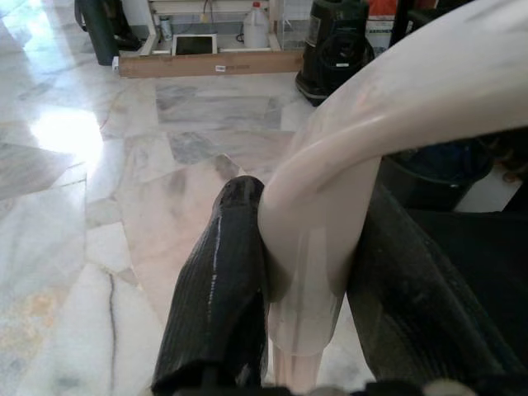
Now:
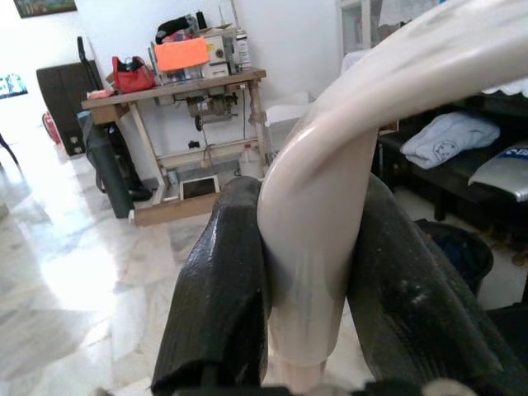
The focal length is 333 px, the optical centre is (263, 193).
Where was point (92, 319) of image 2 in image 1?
[68, 162]
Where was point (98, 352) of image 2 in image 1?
[72, 193]
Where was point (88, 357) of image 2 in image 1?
[62, 196]
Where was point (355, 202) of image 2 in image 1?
on the gripper
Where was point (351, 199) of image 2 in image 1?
on the gripper
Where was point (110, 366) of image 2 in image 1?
[83, 207]
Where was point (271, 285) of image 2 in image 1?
on the gripper
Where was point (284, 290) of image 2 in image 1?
on the gripper
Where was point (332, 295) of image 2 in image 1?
on the gripper
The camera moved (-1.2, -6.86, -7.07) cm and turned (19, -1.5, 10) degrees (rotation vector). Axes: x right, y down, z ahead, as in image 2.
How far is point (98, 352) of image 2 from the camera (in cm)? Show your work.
In image 1: (72, 193)
Lens distortion: small
Without the rotation = (72, 193) rotated by (-19, 1.5, -10) degrees = (83, 342)
Shift in x = 83 - 98 = -15 px
Pixels from centre = 83 - 263 = -180 px
Depth = (focal length * move right - pixels from centre * move ahead) / shift = (333 * (-1.2) - (-180) * (-7.07)) / (-15) = (-399.6 - 1272.6) / (-15) = -1672.2 / (-15) = 111.5 cm
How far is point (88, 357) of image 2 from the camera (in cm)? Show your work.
In image 1: (62, 196)
Lens distortion: small
Without the rotation = (62, 196) rotated by (-19, 1.5, -10) degrees = (72, 347)
Shift in x = 72 - 88 = -16 px
Pixels from centre = 72 - 263 = -191 px
Depth = (focal length * move right - pixels from centre * move ahead) / shift = (333 * (-1.2) - (-191) * (-7.07)) / (-16) = (-399.6 - 1350.37) / (-16) = -1749.97 / (-16) = 109.4 cm
